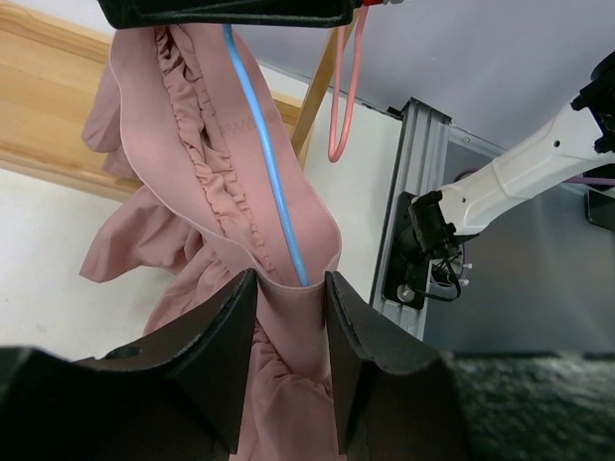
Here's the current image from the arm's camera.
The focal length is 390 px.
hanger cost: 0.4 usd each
Depth of the dusty-pink ruffled fabric skirt at pixel x=202, y=140 from the viewer?
24.6 centimetres.
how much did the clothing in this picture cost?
can't tell from the photo
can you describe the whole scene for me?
a pair of dark gripper fingers is at a piece of dusty-pink ruffled fabric with a thin blue rod running down into it. another black gripper part pokes in at the top, and a white and black robot arm is mounted on a metal rail to the right. there's also a light wooden piece, a pink loop and a pale surface in view.
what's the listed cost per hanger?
0.4 usd
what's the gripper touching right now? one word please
fabric
